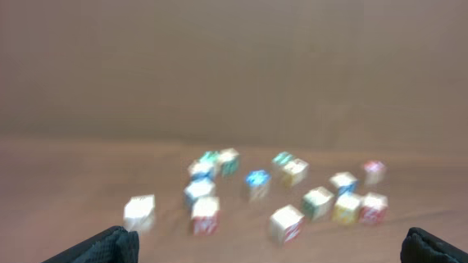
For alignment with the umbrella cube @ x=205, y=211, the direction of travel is left.
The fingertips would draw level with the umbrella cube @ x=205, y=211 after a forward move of 21.4 cm.
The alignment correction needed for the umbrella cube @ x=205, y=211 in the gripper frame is 7.4 cm left and 16.3 cm down.
